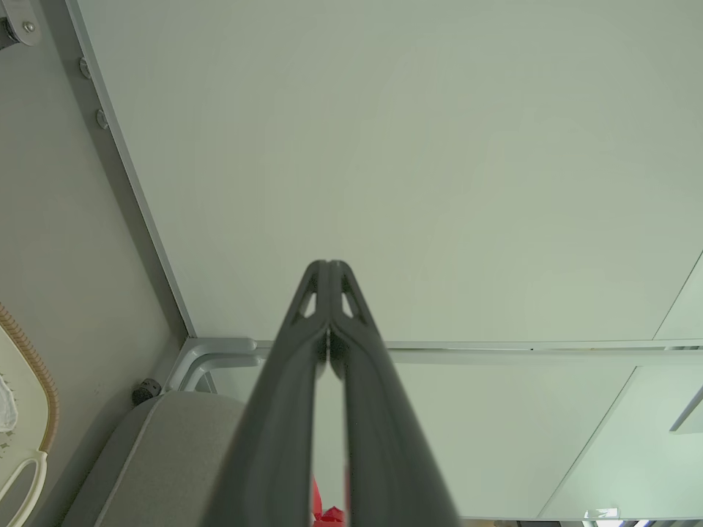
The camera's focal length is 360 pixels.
**Question:** At what distance from the camera does the surface at (150, 416) appear? (Unit: mm)
**Answer:** 664 mm

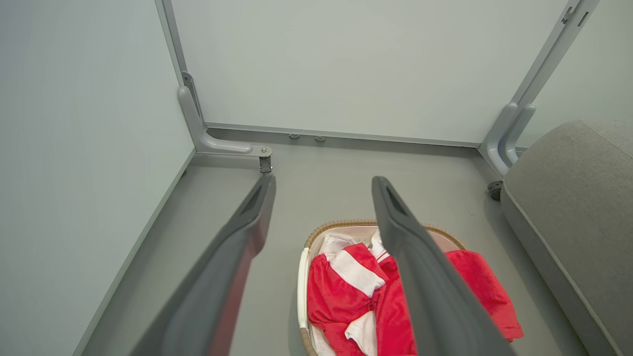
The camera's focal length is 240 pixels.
**Question:** At what distance from the camera does the surface at (402, 229) appear? (Unit: mm)
**Answer:** 79 mm

